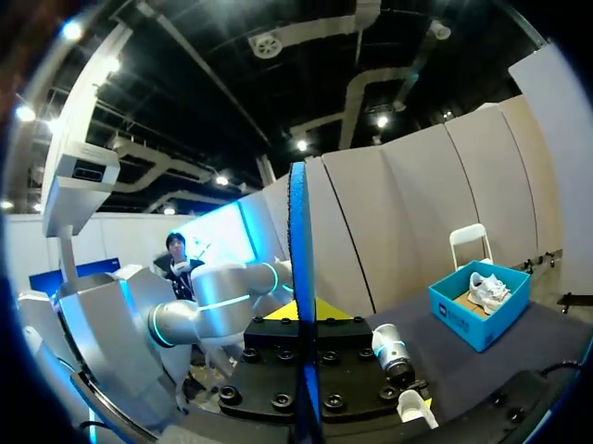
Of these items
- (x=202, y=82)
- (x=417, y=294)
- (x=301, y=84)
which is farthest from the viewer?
(x=301, y=84)

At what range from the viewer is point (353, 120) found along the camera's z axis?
4.39 m

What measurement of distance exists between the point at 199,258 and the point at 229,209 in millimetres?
666

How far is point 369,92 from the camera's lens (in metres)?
3.71

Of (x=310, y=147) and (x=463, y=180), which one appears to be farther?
(x=310, y=147)

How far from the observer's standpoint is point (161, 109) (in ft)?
7.41

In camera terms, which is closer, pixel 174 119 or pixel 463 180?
pixel 463 180

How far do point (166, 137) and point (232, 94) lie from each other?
1.62 metres

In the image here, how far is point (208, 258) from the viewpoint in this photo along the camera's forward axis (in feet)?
6.33

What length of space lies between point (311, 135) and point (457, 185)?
3.98 m

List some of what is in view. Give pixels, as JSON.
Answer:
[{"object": "insole", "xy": [299, 277]}]

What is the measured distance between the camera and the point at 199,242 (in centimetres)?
193.3

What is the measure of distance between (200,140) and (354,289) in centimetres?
419.3

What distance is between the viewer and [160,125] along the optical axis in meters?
2.55

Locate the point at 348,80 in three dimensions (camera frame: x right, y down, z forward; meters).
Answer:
(0.848, -3.191, 3.263)

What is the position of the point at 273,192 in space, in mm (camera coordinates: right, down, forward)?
(-381, -370, 2031)

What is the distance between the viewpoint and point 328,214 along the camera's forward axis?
5.669 ft

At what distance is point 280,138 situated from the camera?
177.27 inches
